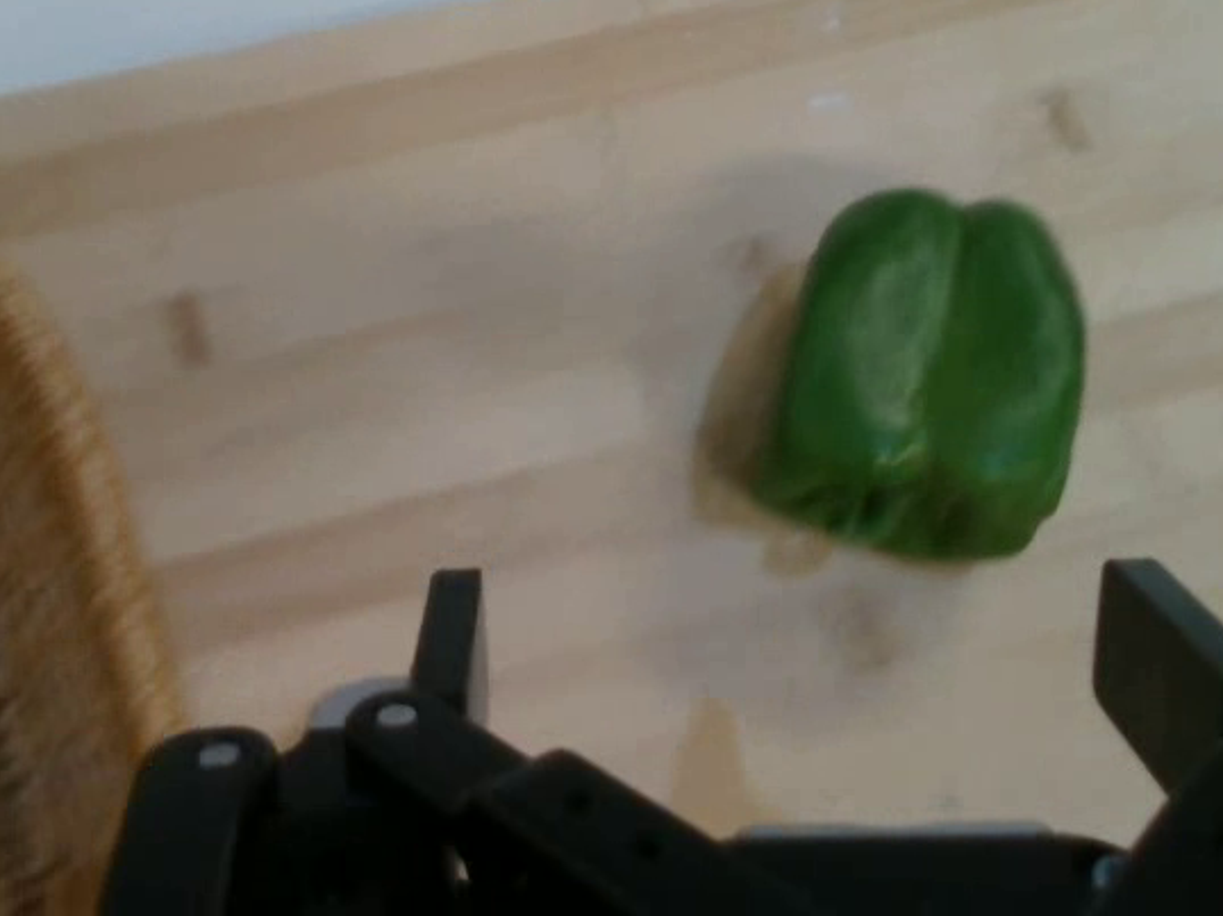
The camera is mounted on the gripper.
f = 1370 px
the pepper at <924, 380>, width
Around 0.064 meters.

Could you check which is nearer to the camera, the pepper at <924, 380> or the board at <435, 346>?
The pepper.

